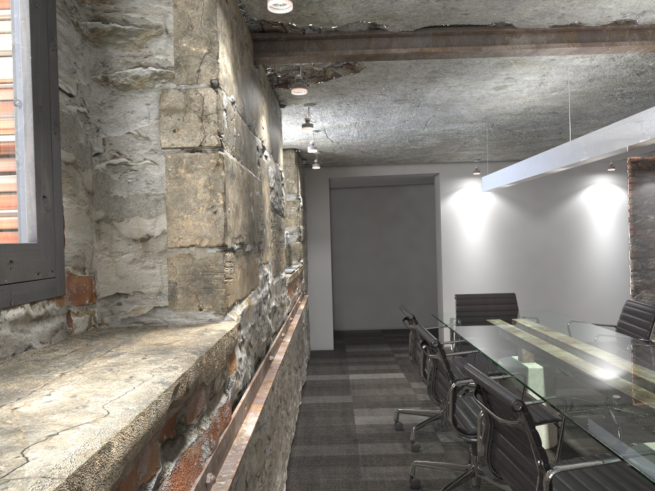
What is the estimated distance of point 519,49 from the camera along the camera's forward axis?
234 cm

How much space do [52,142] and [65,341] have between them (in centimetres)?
48

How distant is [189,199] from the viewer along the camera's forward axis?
158 centimetres

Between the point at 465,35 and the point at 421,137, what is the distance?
98.0 inches

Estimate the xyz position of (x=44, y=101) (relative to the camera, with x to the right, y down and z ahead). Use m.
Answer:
(-0.66, -0.34, 1.32)

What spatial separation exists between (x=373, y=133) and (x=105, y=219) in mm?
3296

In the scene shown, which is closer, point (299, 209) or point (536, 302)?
point (299, 209)

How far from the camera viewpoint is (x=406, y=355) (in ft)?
20.4

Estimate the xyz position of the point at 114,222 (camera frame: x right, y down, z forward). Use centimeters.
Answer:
(-60, -6, 158)

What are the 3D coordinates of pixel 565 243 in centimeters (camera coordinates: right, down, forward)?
(277, -2, 660)

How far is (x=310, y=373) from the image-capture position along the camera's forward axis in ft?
18.0

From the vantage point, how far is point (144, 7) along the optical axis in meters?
1.58

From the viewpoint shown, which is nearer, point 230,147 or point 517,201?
point 230,147

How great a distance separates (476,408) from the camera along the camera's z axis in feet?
9.26

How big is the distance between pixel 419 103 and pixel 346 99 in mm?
510

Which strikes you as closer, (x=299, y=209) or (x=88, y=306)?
(x=88, y=306)

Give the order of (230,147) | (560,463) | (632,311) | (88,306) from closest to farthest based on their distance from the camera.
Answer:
(88,306) → (230,147) → (560,463) → (632,311)

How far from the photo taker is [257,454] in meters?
2.03

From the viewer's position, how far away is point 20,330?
1212mm

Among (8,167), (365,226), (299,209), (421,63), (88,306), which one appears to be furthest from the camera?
(365,226)

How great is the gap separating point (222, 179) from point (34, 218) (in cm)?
49

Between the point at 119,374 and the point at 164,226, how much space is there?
652mm

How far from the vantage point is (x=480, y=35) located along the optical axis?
238 cm
